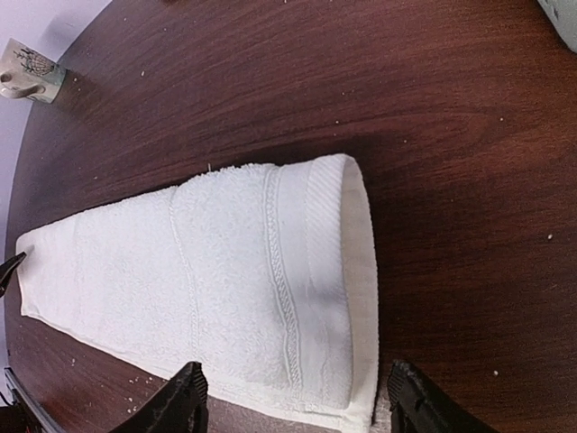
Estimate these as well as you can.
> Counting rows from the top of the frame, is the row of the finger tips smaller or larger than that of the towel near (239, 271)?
Larger.
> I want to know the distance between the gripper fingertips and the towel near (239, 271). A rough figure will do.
6 cm.
